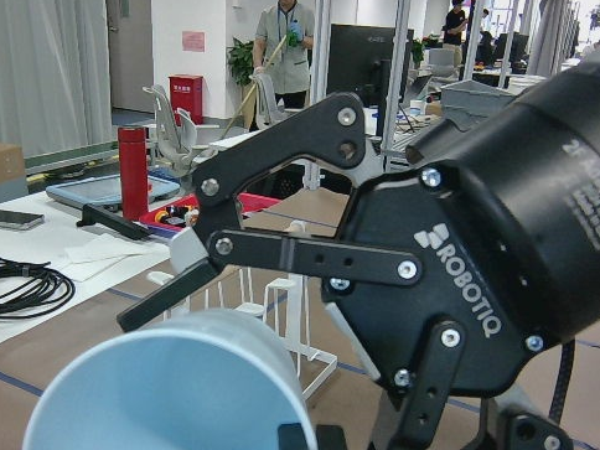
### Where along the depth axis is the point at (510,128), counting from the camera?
It's roughly 6.9 in from the lens.

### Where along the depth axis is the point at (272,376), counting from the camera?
It's roughly 5.8 in from the lens.

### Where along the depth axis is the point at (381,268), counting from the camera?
It's roughly 7.0 in from the lens.

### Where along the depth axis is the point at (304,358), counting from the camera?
It's roughly 28.2 in from the lens.

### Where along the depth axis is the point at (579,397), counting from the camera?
It's roughly 27.2 in from the lens.

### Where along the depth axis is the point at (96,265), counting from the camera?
It's roughly 44.0 in from the lens.

